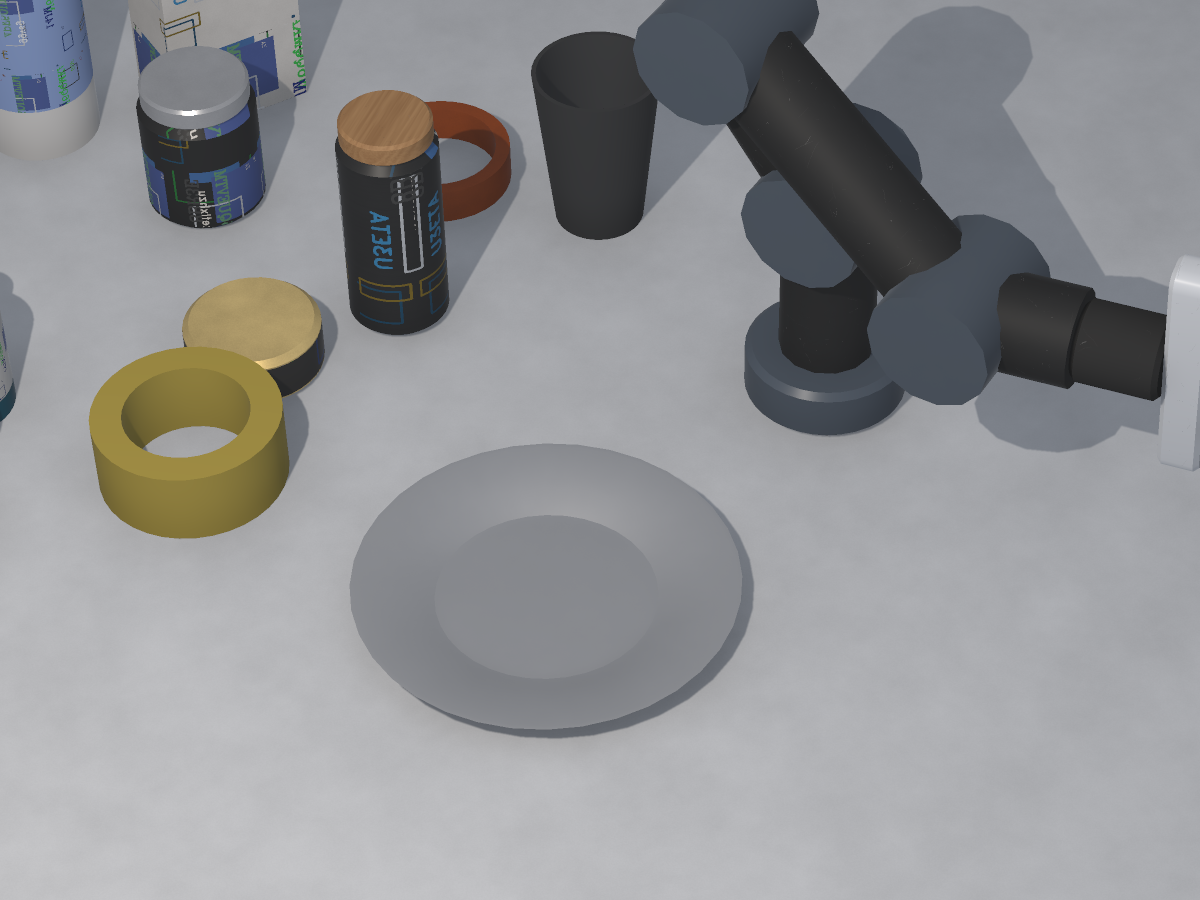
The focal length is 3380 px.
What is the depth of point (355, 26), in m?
2.324
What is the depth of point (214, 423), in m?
2.040
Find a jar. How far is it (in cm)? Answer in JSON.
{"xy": [200, 137], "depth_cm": 211.7}
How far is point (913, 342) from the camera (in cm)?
187.5
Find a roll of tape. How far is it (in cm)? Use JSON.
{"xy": [194, 481], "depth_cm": 194.4}
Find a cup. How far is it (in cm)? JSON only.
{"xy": [595, 132], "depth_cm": 208.5}
